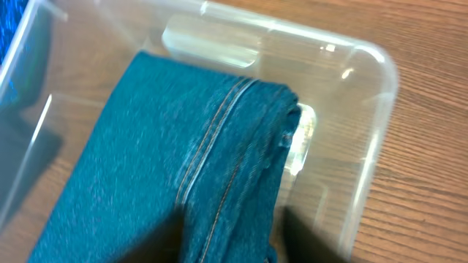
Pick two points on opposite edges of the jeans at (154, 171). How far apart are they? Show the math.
Real size ≈ 18.5 cm
Edges: (81, 156), (276, 198)
Size in the image = √((276 - 81)² + (198 - 156)²) = 199 px
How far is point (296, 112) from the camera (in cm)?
20.9
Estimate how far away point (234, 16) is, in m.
0.167
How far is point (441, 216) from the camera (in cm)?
25.7
